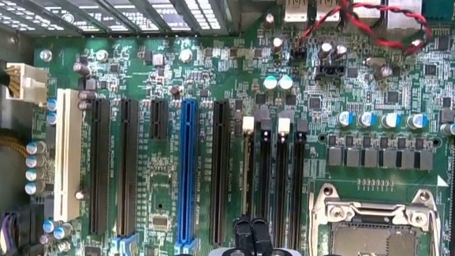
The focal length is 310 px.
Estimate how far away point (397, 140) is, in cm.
18.6
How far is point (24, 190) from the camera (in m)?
0.216
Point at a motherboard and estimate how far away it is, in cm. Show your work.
Pixel: (175, 137)
Edges: (35, 163), (454, 149)
Span in pixels = √((454 - 35)² + (163 - 149)²) = 419 px
Physical span ≈ 26.7 cm
Depth = focal length · physical span / span in pixels = 310 · 26.7 / 419 = 19.8 cm
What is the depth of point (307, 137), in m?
0.193
